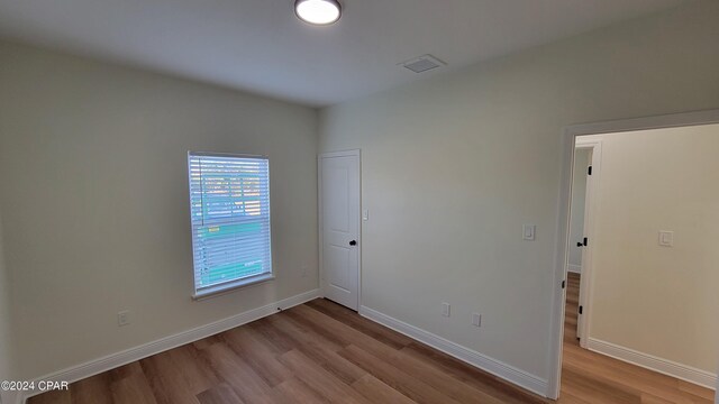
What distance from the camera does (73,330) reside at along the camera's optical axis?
7.76ft

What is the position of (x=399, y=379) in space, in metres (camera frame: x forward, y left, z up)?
(2.42, -0.34, -1.52)

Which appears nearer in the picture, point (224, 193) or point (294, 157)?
point (224, 193)

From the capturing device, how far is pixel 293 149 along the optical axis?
12.4 feet

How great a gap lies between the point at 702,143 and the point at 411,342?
10.1ft

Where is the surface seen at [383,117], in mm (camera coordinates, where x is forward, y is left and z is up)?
(3223, -275, 966)

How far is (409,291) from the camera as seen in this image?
3105mm

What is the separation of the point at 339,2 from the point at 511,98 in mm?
1553

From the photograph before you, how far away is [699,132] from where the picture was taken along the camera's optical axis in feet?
7.62

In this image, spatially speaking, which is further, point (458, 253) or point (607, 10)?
point (458, 253)

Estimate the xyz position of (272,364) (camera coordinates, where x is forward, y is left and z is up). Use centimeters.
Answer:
(263, 81, -151)

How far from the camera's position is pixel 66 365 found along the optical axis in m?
2.34

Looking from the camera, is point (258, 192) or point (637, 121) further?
point (258, 192)

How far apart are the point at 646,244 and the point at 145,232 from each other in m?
4.66

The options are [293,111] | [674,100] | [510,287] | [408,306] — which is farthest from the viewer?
[293,111]

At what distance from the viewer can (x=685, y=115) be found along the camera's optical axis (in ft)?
5.43

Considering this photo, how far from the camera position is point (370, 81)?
2889mm

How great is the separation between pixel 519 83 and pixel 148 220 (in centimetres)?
350

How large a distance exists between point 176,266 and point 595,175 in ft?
14.2

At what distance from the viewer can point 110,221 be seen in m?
2.50

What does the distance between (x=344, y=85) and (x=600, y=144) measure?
2.64 m

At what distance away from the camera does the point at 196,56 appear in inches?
91.2

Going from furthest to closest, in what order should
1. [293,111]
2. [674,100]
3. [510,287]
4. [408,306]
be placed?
[293,111]
[408,306]
[510,287]
[674,100]
